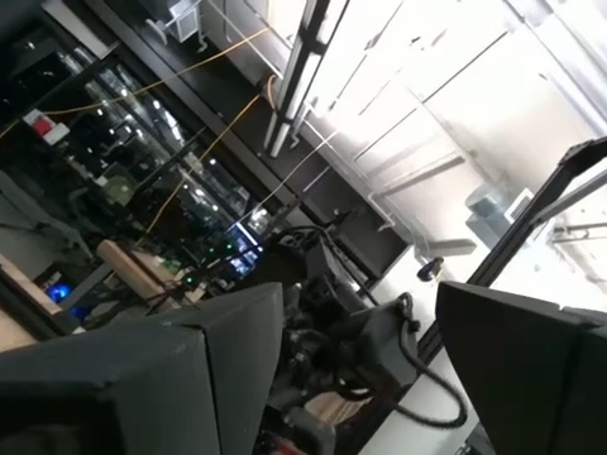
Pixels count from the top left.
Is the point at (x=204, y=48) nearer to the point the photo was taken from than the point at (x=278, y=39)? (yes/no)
No

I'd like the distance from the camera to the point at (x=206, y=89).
17ft

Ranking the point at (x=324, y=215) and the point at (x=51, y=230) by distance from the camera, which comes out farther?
The point at (x=324, y=215)

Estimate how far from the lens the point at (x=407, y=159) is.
13ft

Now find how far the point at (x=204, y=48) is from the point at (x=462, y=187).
12ft

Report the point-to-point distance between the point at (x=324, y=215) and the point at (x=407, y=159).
5ft

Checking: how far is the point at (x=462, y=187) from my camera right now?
12ft

